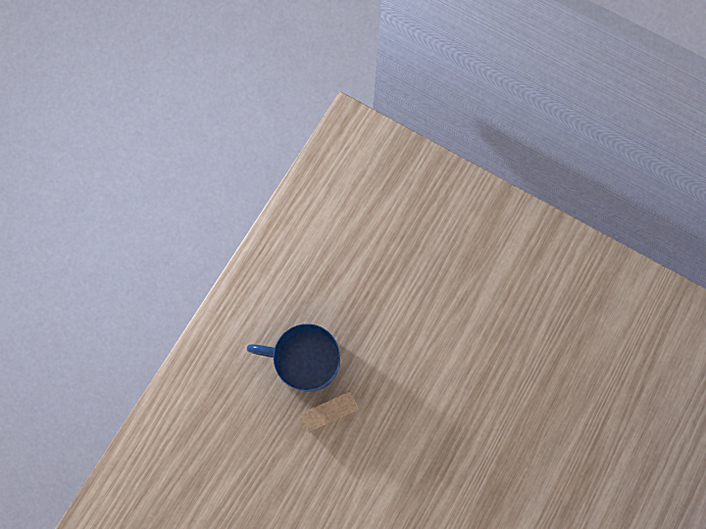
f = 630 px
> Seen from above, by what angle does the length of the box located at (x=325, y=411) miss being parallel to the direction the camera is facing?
About 64 degrees
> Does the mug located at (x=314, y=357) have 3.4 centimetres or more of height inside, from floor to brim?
Yes
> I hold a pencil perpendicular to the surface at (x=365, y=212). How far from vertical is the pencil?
About 0 degrees
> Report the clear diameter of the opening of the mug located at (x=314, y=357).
About 7.5 centimetres
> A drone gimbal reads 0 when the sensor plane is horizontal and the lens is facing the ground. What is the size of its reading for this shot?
About 13 degrees
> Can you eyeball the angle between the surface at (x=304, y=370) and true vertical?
About 90 degrees
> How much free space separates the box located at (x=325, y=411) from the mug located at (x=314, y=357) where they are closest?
About 1.6 centimetres
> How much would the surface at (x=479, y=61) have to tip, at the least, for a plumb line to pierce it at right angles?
About 90 degrees
